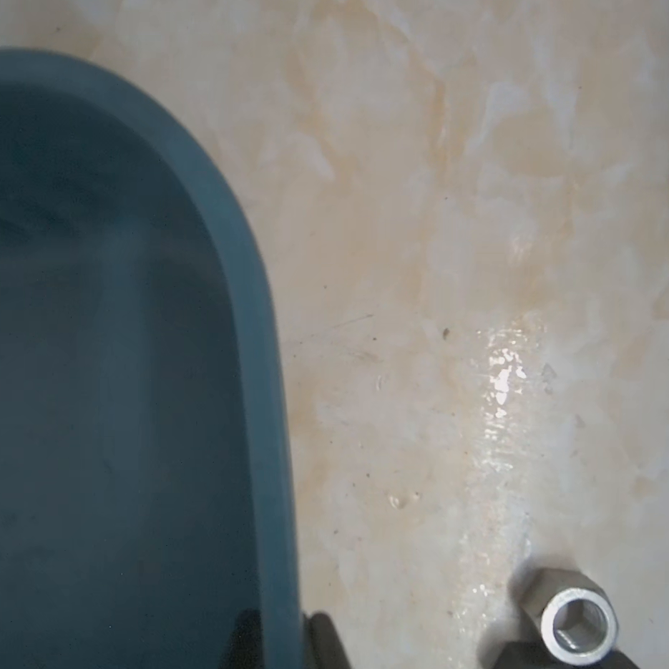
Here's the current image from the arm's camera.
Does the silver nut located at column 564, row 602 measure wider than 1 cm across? yes
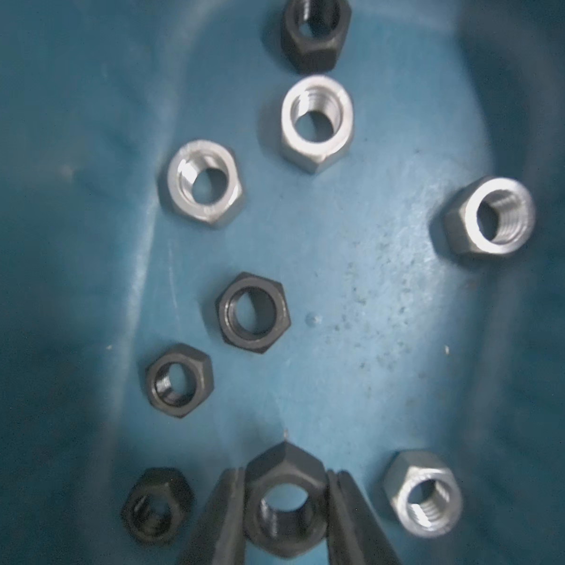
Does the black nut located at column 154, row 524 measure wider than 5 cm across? no
